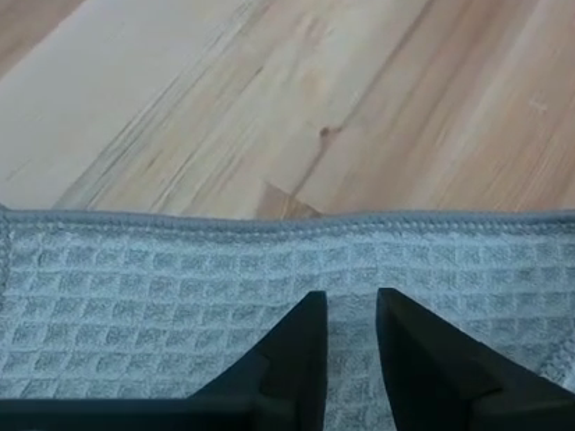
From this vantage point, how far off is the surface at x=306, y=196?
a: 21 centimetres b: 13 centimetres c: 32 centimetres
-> b
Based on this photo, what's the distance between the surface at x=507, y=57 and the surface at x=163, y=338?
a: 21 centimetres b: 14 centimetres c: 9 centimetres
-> b
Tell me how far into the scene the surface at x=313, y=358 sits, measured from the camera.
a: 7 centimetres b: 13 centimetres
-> a
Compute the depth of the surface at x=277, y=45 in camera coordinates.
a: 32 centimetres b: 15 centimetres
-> b
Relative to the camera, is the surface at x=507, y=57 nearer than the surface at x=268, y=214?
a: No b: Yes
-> a
